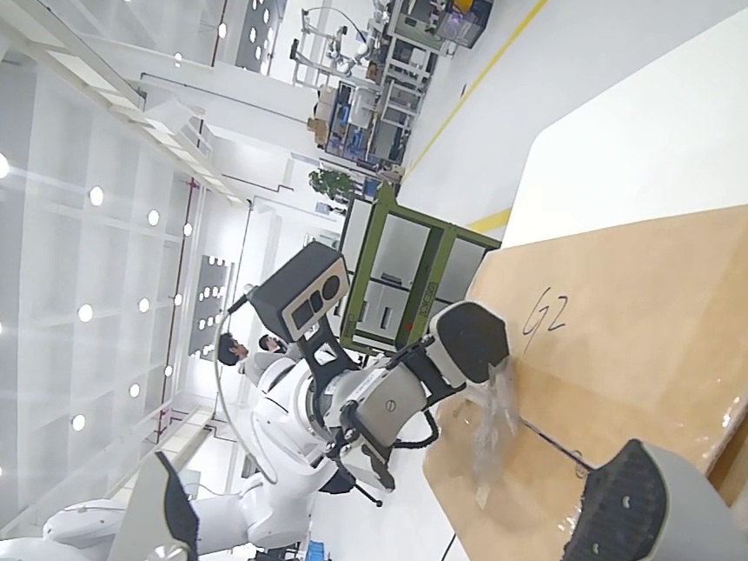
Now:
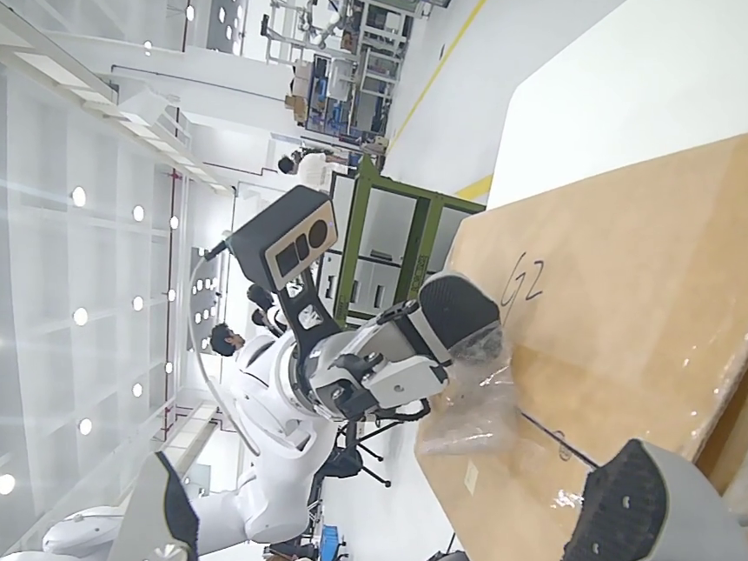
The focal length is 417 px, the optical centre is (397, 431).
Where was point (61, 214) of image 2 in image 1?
[77, 211]
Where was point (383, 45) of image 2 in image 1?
[407, 79]
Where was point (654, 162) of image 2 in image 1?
[677, 218]
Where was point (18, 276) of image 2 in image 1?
[28, 267]
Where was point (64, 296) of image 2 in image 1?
[71, 291]
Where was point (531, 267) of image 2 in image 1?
[554, 301]
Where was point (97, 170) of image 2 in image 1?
[117, 173]
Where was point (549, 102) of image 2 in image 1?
[569, 149]
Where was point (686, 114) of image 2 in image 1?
[699, 172]
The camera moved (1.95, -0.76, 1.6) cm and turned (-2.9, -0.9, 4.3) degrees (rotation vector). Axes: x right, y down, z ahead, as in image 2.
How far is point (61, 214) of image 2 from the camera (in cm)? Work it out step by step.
Same point in image 1: (77, 211)
Lens distortion: too large to triangulate
Estimated depth ≈ 441.0 cm
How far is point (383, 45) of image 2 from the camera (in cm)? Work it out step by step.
Same point in image 1: (407, 79)
Lens distortion: too large to triangulate
Estimated depth ≈ 445.9 cm
